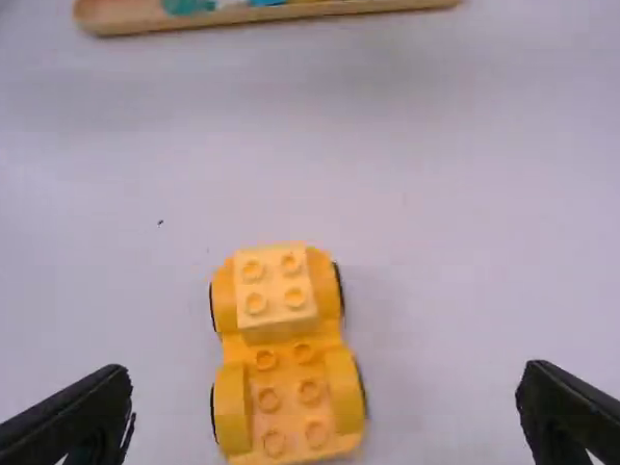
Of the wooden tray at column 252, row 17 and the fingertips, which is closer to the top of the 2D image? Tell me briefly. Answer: The wooden tray at column 252, row 17 is closer to the top edge than the fingertips.
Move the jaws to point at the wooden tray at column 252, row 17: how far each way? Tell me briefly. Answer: Jog 7 cm left and 9 cm up.
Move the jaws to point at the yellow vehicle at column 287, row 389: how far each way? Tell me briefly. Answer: Jog 2 cm left and 5 cm down.
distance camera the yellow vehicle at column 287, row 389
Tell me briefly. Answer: 16 cm from the camera.
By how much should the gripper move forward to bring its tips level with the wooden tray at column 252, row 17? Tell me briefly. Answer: Close to 35 cm.
